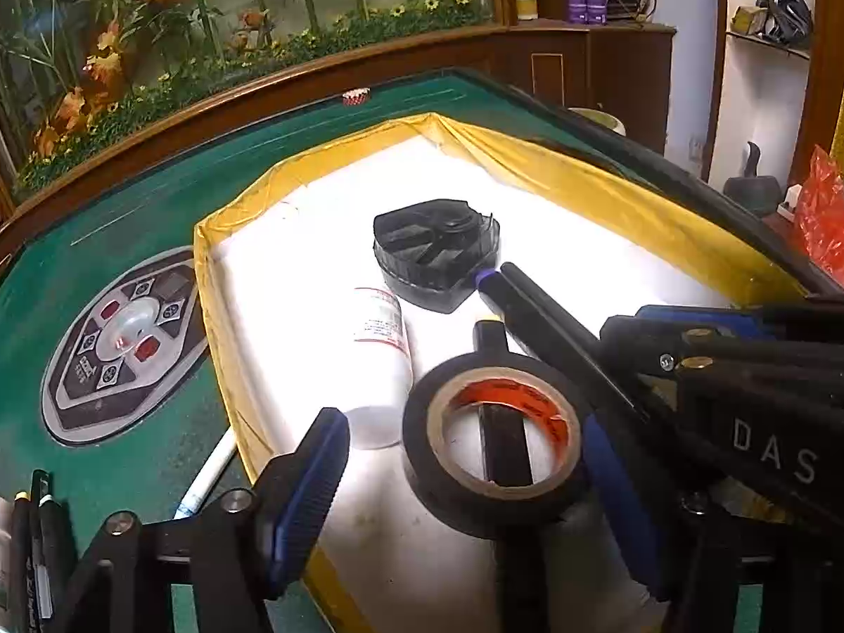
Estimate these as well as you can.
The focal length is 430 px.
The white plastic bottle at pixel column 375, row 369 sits 6 in from the camera.
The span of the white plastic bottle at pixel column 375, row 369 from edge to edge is 1 in.
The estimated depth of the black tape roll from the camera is 4 in.
